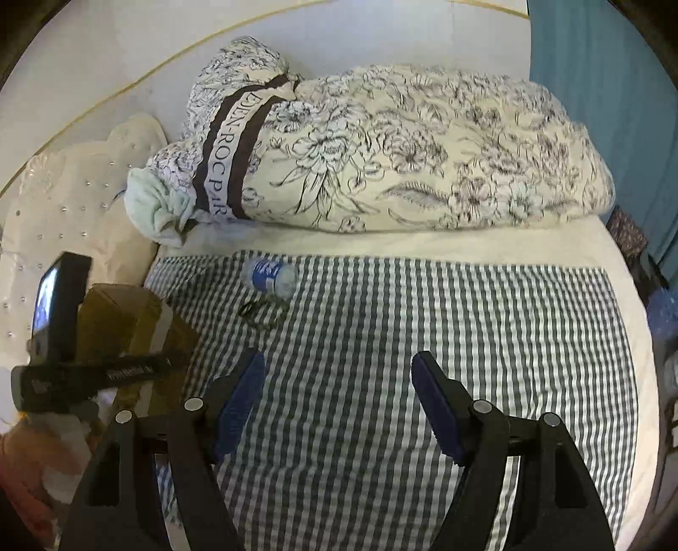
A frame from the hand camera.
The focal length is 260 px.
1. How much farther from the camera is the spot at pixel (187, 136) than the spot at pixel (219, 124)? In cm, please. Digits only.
20.3
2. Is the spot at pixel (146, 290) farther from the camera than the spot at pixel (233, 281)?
No
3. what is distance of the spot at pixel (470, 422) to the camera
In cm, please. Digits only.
6.9
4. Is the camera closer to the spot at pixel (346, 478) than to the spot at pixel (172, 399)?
Yes
